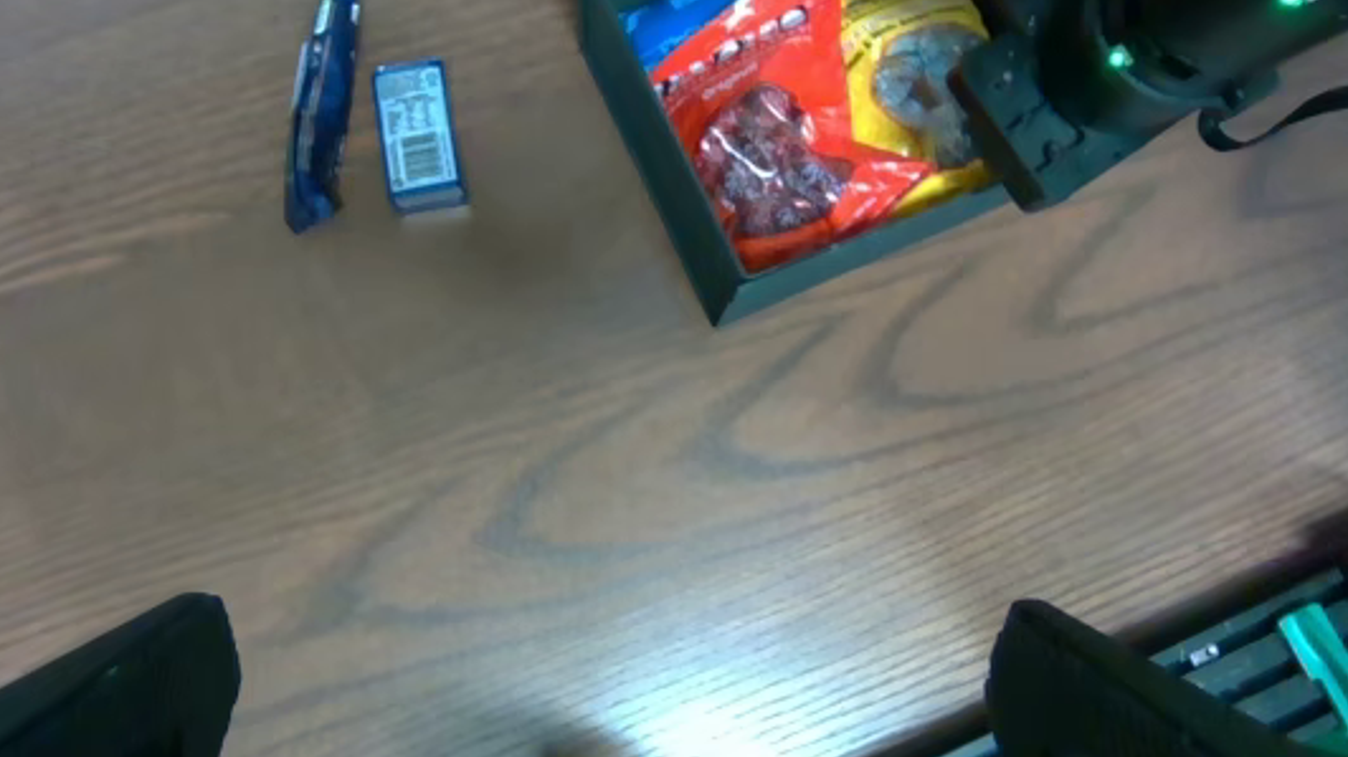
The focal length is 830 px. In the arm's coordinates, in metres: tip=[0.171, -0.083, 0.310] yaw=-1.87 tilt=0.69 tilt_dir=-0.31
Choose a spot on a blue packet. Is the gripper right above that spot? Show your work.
Blue packet: pixel (675, 16)
Going straight down, the gripper lands at: (596, 568)
Gap right in the image: about 0.039 m
Gap up in the image: about 0.281 m
Image right, in the arm's axes = (cos(yaw), sin(yaw)) = (cos(-1.87), sin(-1.87)) = (-0.295, -0.956)
Image up, in the arm's axes = (-sin(yaw), cos(yaw)) = (0.956, -0.295)
Move = gap right * image right + gap up * image up = 0.039 * (-0.295, -0.956) + 0.281 * (0.956, -0.295) = (0.257, -0.120) m
New position = tip + move = (0.171, -0.083) + (0.257, -0.120) = (0.428, -0.203) m
Distance to move = sqrt(0.257^2 + (-0.120)^2) = 0.284 m
Lined up (within 0.02 m)? 0.284 >= 0.02, so no
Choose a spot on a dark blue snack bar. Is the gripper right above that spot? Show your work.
Dark blue snack bar: pixel (325, 79)
Going straight down, the gripper lands at: (596, 568)
Gap right in the image: about -0.147 m
Gap up in the image: about 0.253 m
Image right, in the arm's axes = (cos(yaw), sin(yaw)) = (cos(-1.87), sin(-1.87)) = (-0.295, -0.956)
Image up, in the arm's axes = (-sin(yaw), cos(yaw)) = (0.956, -0.295)
Move = gap right * image right + gap up * image up = -0.147 * (-0.295, -0.956) + 0.253 * (0.956, -0.295) = (0.285, 0.066) m
New position = tip + move = (0.171, -0.083) + (0.285, 0.066) = (0.456, -0.017) m
Distance to move = sqrt(0.285^2 + 0.066^2) = 0.293 m
Lined up (within 0.02 m)? 0.293 >= 0.02, so no
